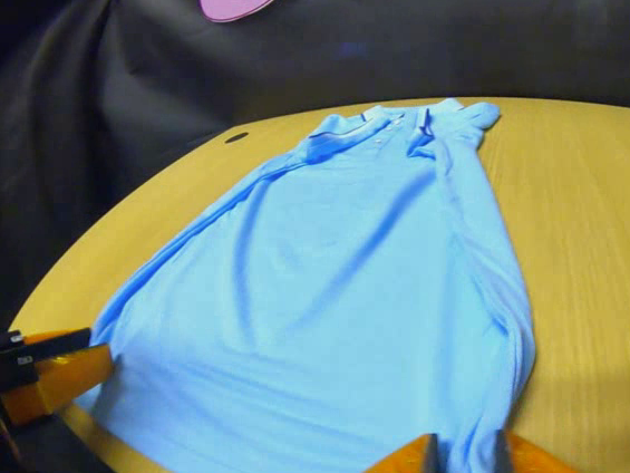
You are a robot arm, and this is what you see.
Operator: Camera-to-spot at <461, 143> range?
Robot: Relative to the camera, the spot at <461, 143> sits at a depth of 36.8 cm.
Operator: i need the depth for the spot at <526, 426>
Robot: From the viewpoint of this photo, the spot at <526, 426> is 11.7 cm away.
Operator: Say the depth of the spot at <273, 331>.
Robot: The spot at <273, 331> appears at a camera distance of 23.0 cm.
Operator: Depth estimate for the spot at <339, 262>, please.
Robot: In this image, the depth of the spot at <339, 262> is roughly 26.5 cm.
